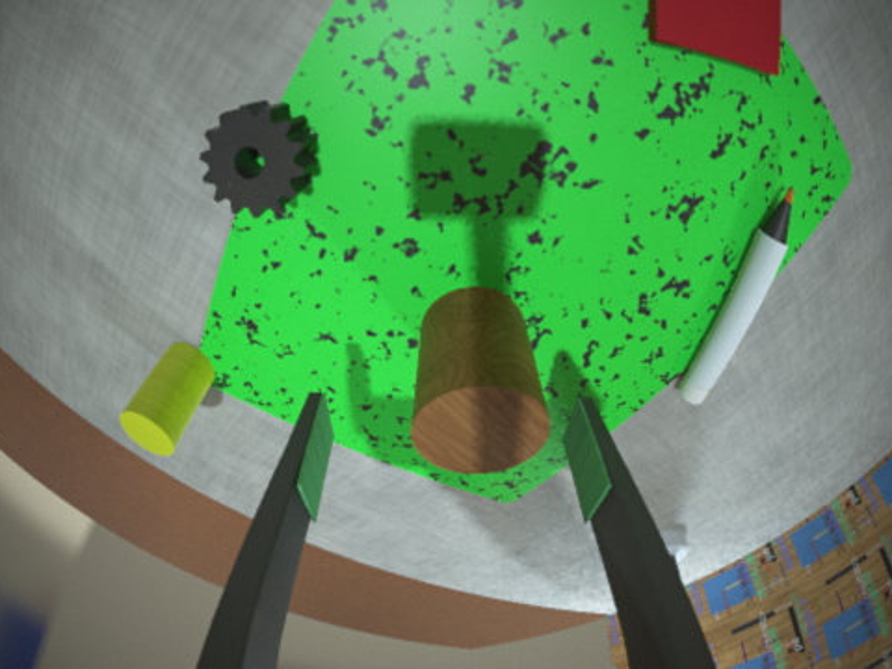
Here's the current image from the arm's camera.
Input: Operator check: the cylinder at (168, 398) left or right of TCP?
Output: left
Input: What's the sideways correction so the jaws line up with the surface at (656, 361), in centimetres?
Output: 11.0 centimetres right
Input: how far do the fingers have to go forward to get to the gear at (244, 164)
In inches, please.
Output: roughly 1.5 inches
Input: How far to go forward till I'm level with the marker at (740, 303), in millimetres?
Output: roughly 29 millimetres
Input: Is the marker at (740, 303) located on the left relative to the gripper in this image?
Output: no
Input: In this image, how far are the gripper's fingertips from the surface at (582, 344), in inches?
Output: roughly 3.1 inches
